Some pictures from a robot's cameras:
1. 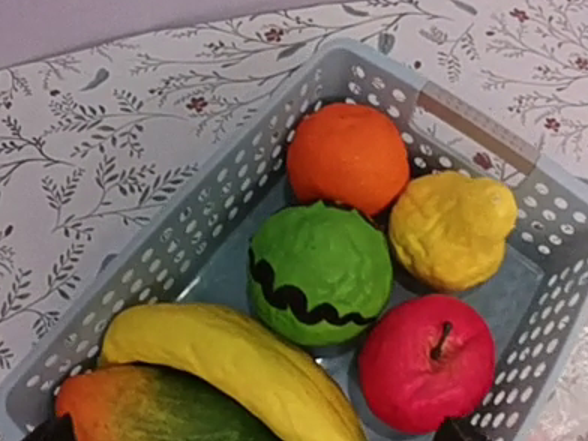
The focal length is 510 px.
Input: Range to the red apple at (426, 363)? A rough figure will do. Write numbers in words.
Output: twenty-four centimetres
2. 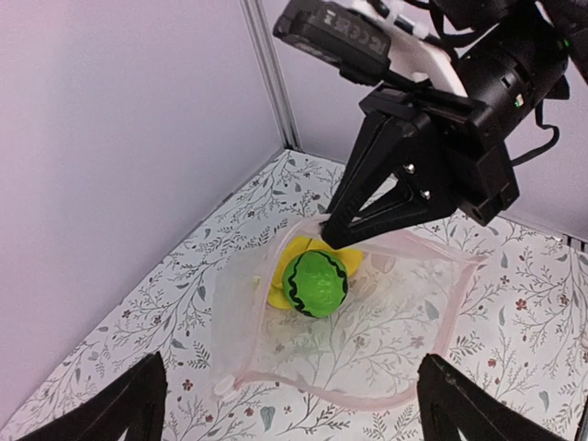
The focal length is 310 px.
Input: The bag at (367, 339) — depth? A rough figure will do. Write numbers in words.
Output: thirty-seven centimetres
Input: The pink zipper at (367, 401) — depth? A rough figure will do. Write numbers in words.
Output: thirty-one centimetres
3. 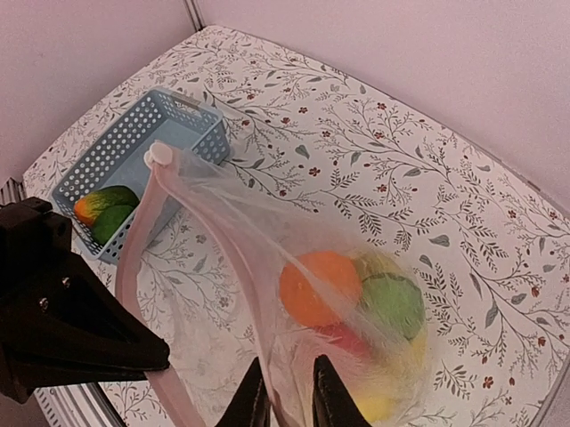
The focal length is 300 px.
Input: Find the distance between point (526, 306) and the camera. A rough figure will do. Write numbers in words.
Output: thirty-two centimetres
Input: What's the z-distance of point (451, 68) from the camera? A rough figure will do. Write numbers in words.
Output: forty-one centimetres
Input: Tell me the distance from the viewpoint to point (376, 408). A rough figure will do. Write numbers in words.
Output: twenty-eight centimetres
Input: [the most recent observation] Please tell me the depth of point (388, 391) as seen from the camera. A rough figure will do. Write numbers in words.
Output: twenty-eight centimetres
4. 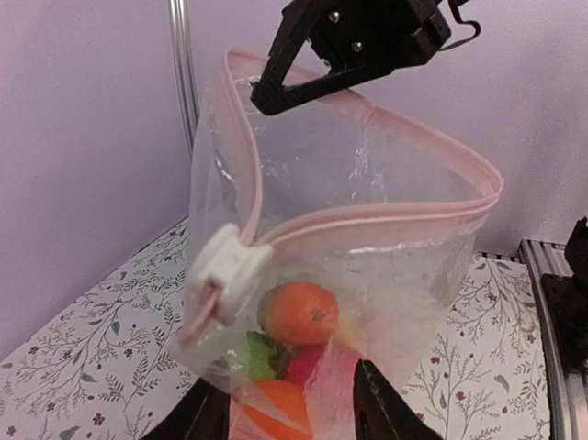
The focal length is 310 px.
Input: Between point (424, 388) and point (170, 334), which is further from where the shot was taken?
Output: point (170, 334)
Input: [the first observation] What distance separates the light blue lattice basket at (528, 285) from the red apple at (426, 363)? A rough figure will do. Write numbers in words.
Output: thirteen centimetres
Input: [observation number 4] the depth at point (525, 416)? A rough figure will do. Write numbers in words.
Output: twenty-two centimetres
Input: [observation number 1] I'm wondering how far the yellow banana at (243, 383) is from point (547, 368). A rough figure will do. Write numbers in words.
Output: fifteen centimetres
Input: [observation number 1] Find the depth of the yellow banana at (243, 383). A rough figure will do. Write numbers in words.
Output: twenty-three centimetres
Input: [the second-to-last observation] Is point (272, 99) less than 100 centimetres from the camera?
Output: yes
